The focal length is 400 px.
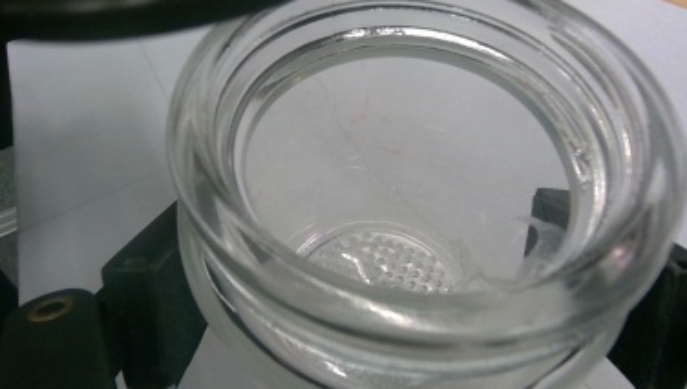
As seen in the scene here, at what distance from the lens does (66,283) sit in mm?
206

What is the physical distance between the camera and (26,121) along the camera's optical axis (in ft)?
0.961

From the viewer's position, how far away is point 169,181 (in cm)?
24.5

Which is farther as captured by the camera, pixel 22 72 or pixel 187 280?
pixel 22 72

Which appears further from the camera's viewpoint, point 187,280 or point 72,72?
point 72,72

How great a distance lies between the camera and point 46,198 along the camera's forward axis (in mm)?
245

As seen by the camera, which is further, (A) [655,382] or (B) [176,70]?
(B) [176,70]

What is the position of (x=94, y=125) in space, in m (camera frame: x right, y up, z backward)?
(-0.180, 0.050, -0.287)

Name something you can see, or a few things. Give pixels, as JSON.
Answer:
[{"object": "clear glass jar", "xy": [419, 205]}]

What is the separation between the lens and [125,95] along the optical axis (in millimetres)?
306

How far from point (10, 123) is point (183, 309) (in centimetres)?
32.2

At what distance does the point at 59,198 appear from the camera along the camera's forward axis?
24.5 centimetres

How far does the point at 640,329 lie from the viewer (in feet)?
0.236

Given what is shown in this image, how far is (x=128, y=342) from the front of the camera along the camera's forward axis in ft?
0.223

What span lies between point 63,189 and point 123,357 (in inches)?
9.00

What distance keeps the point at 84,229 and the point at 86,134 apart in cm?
8.9

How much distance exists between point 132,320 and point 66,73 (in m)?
0.350

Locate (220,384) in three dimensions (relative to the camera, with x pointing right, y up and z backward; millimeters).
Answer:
(-52, -80, -168)
